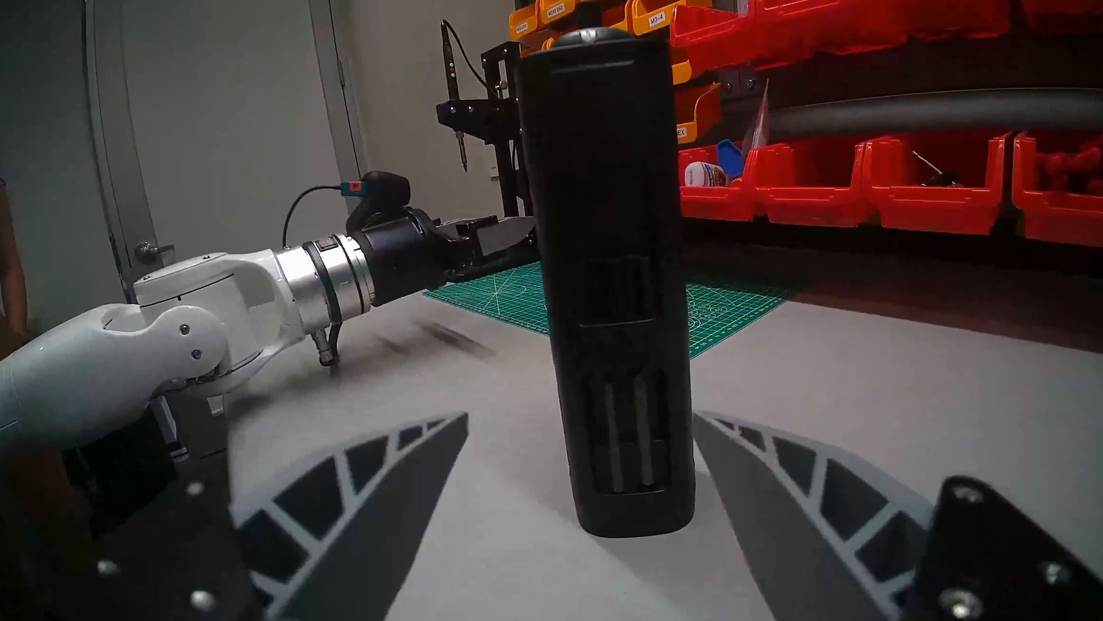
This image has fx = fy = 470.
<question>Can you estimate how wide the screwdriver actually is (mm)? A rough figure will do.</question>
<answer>52</answer>
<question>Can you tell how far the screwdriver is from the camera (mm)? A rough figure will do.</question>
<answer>164</answer>
